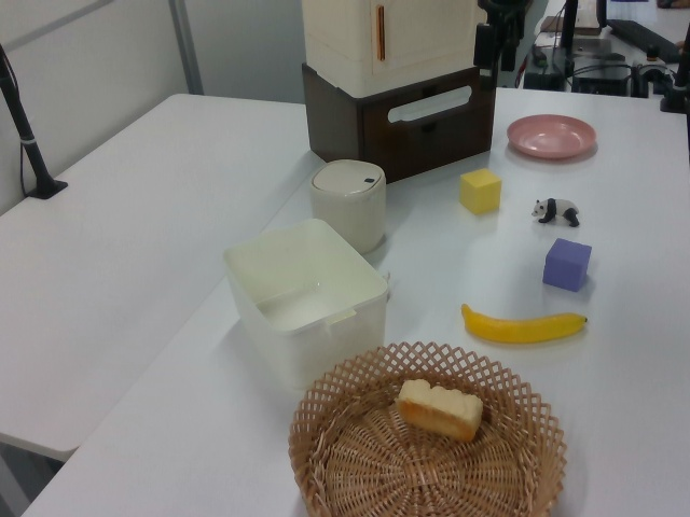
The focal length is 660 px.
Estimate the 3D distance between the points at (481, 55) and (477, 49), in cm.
2.8
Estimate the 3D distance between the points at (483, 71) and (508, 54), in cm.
10.0
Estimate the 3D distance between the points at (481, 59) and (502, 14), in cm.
7.1
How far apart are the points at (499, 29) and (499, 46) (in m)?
0.025
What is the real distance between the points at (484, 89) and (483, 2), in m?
0.127
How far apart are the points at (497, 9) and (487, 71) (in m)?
0.088
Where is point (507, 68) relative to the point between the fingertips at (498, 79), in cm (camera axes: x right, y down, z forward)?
2.1, -2.5, 2.8
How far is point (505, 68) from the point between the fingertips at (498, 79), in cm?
4.3
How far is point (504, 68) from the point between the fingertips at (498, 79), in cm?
4.3
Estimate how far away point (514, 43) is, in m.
1.044
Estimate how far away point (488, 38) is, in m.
0.947
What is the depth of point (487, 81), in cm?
99.7
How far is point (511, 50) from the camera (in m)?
1.055
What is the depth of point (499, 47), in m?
0.976
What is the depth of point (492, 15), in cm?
95.9
